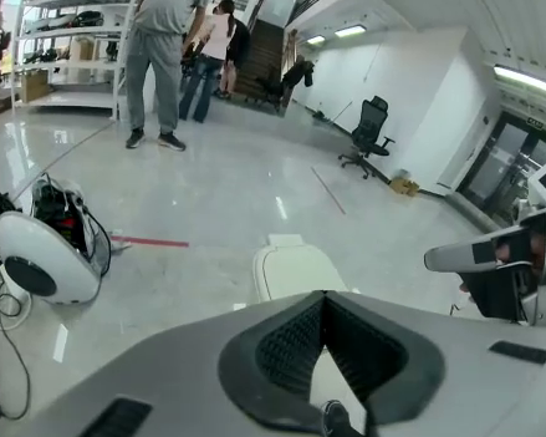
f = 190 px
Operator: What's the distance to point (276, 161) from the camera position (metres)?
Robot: 1.99 m
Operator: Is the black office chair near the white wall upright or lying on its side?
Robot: The black office chair is upright.
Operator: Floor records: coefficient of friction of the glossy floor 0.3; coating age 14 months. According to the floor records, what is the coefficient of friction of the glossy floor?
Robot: The coefficient of friction of the glossy floor is 0.3.
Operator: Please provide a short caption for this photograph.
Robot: Wrist-camera view of a bright indoor workspace
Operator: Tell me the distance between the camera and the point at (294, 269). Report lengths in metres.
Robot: 0.44 m
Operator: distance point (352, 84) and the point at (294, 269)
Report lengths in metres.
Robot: 4.56 m
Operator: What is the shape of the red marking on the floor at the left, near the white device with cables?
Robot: The red marking is a long, narrow straight strip.
